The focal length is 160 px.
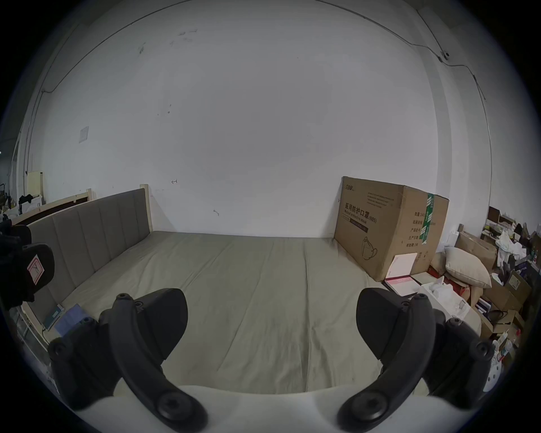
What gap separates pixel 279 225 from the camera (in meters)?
1.179

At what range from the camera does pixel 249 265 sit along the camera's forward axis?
786 mm

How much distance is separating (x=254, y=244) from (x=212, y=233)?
35.3 centimetres

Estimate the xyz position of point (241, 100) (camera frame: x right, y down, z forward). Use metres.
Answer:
(-0.202, -0.804, 0.911)

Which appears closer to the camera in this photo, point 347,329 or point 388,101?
point 347,329

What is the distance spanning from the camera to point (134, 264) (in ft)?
2.056

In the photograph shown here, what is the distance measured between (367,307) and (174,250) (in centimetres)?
101.3

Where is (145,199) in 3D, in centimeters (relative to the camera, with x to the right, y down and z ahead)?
(-96.6, -13.5, 99.4)

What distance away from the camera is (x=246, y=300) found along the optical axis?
0.549m

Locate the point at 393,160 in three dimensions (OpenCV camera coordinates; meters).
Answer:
(1.034, -0.474, 1.035)

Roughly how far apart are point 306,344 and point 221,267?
0.533 m

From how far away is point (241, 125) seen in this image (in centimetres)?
96.6

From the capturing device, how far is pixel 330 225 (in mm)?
1209

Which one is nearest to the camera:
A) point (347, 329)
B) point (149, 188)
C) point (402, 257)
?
point (347, 329)

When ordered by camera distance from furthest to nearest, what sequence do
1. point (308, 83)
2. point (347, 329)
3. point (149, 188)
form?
point (149, 188)
point (308, 83)
point (347, 329)

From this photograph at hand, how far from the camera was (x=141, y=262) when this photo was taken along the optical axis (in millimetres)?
662

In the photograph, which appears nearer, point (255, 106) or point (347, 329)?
point (347, 329)

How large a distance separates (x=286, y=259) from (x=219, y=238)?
1.654 feet

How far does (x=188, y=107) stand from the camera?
2.924 feet

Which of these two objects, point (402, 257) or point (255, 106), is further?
point (255, 106)

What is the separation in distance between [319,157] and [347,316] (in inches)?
38.96

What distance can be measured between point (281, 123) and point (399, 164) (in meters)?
1.052

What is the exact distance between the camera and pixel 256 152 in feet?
3.367
